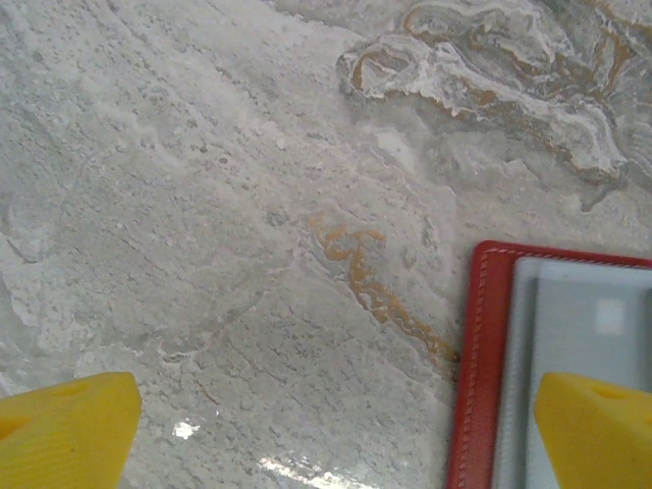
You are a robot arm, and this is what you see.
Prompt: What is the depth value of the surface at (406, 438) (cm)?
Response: About 13.4 centimetres

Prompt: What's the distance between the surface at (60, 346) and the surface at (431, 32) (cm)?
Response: About 17.2 centimetres

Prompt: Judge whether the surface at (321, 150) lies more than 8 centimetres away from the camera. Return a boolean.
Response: True

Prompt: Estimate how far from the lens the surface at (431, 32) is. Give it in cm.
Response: About 14.1 centimetres

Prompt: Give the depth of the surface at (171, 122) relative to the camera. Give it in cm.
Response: About 14.2 centimetres

